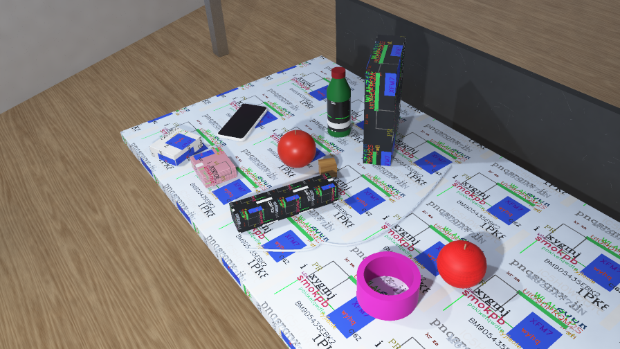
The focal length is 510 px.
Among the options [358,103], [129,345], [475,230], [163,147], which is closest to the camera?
[475,230]

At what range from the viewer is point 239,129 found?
1.190 meters

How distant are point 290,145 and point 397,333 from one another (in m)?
0.434

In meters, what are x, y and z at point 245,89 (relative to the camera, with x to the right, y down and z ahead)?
(-0.168, -0.222, 1.347)

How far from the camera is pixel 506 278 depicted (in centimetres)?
83.3

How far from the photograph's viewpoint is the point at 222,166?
104.9 cm

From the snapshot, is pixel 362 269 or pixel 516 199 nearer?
pixel 362 269

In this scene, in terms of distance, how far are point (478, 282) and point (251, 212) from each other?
40.0 centimetres

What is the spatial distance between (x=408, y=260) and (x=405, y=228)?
0.420 ft

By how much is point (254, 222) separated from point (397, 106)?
15.15 inches

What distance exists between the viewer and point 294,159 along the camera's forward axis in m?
1.037

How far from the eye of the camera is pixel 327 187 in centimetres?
96.7

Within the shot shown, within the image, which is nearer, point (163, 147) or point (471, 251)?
point (471, 251)

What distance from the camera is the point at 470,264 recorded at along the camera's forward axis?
0.777 meters

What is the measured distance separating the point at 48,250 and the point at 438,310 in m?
1.829

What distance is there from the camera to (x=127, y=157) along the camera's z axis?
101.58 inches

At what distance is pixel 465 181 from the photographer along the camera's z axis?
1.021m

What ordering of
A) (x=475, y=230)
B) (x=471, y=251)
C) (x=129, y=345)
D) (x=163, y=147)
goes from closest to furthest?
(x=471, y=251)
(x=475, y=230)
(x=163, y=147)
(x=129, y=345)

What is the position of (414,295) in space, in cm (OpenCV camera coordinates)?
(15.6, 18.0, 76.6)

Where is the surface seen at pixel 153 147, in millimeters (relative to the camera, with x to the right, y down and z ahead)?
(-338, -58, 1113)

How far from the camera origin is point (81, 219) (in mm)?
2242

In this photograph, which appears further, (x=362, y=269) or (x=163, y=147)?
(x=163, y=147)

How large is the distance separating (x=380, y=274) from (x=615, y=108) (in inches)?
20.45
